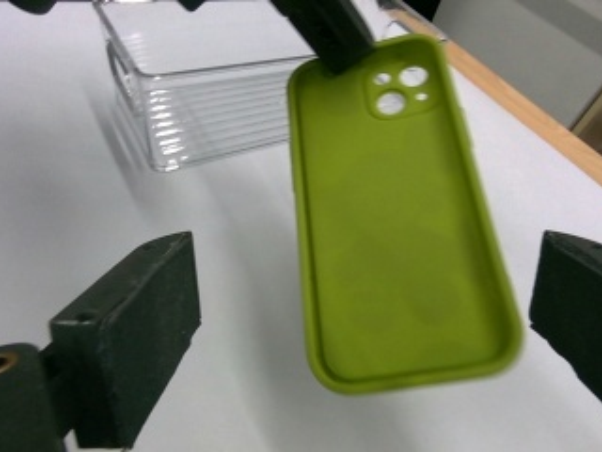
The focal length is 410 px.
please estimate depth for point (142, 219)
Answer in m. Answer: Maybe 0.259 m.
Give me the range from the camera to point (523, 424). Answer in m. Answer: It's about 0.212 m away.
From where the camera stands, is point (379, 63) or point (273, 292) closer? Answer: I'd say point (379, 63).
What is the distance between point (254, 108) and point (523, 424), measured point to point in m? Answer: Around 0.294 m.
